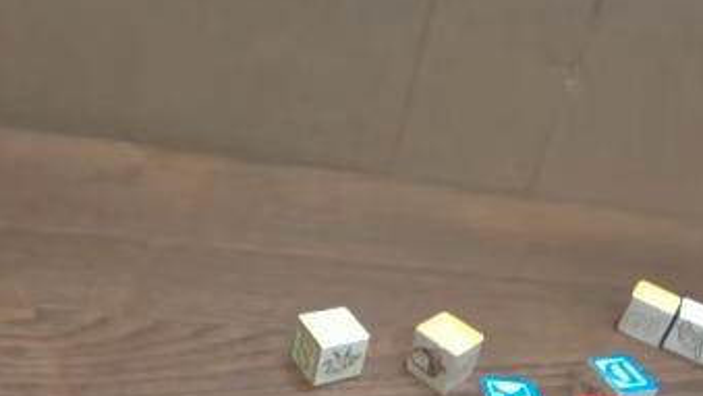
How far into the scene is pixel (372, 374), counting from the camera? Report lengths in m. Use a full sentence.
Pixel (372, 374) is at a depth of 0.380 m.

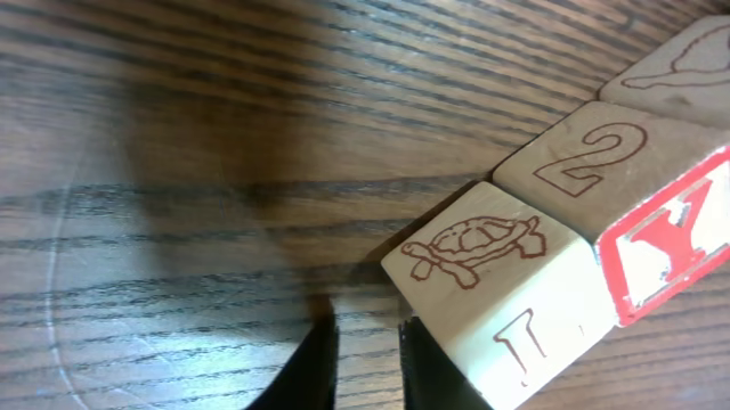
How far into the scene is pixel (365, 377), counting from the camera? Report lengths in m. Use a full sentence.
Pixel (365, 377) is at a depth of 0.108 m.

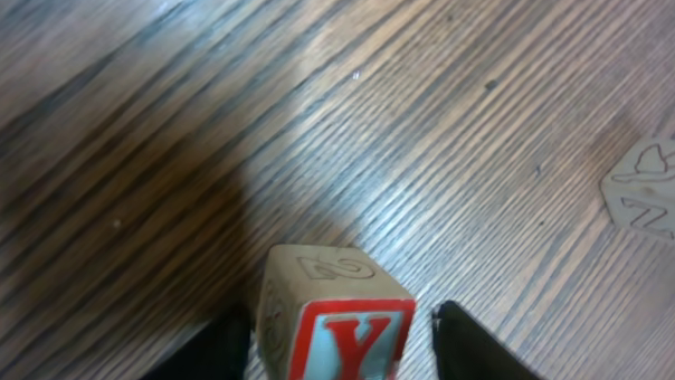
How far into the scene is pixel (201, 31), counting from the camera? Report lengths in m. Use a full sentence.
Pixel (201, 31) is at a depth of 0.082 m.

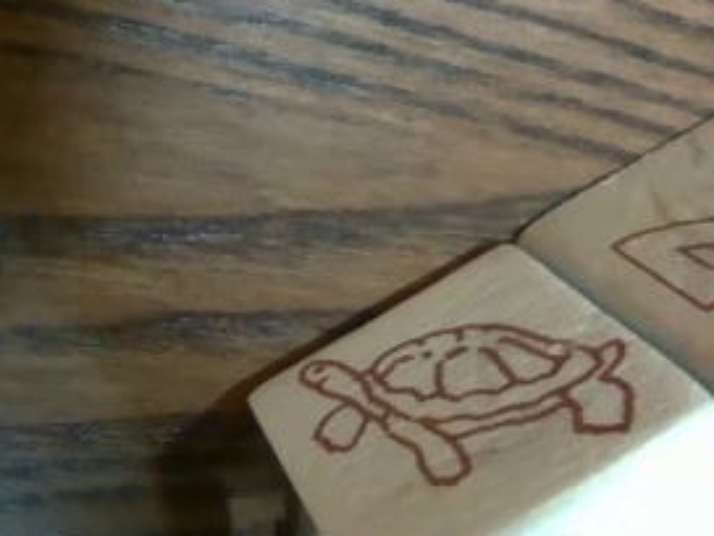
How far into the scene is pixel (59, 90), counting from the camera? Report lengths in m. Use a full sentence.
Pixel (59, 90) is at a depth of 0.064 m.

